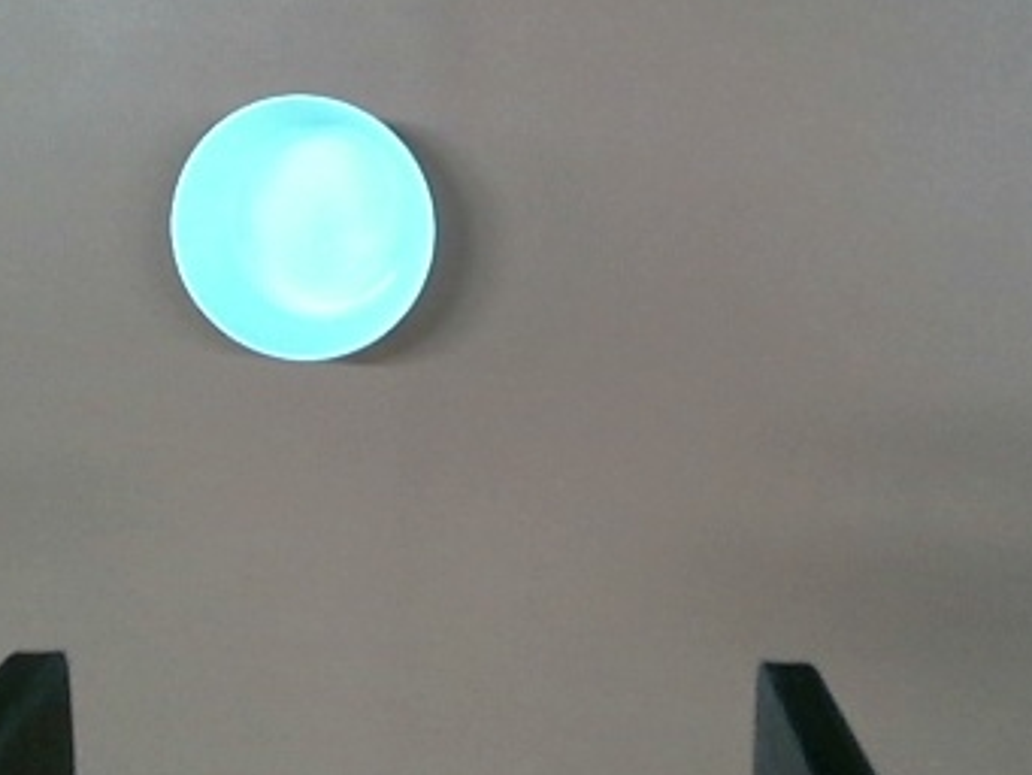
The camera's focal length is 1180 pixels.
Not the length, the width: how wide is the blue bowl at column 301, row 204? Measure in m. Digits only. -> 0.120
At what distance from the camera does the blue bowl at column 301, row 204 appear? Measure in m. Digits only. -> 0.565
